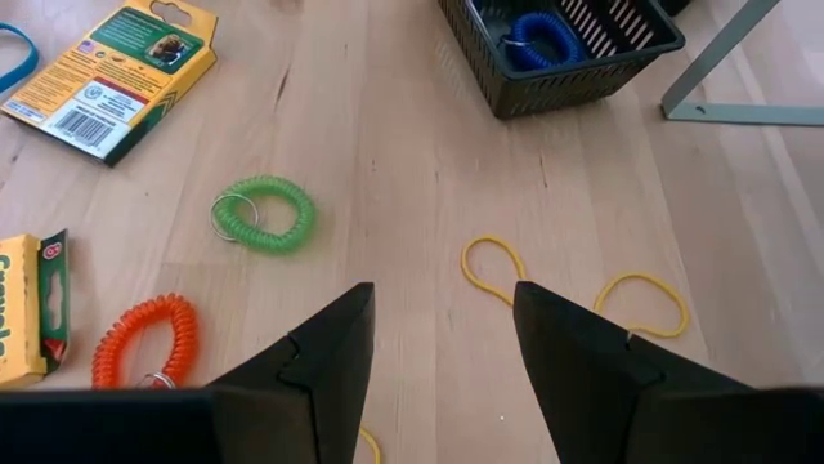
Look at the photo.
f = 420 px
> Using column numbers that increase to the right, is the column of the orange coil at (x=170, y=307) the bigger number compared with the blue coil at (x=536, y=25)?
no
> If a cursor that belongs on the orange coil at (x=170, y=307) sat on the blue coil at (x=536, y=25) instead, which way would it be off, left or right?
right
> Suppose someone nudged the green coil at (x=262, y=186) farther from the gripper. In the camera's view, would it shift left or right?
left
